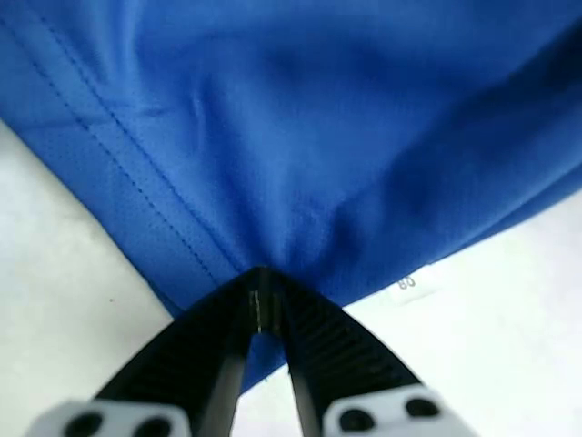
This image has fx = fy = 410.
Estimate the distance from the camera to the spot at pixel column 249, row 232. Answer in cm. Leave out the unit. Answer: 12.3
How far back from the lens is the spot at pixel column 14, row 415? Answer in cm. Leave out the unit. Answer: 14.4
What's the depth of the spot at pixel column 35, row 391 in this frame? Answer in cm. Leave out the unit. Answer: 14.1
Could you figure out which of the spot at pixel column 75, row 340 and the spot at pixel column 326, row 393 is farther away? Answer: spot at pixel column 75, row 340
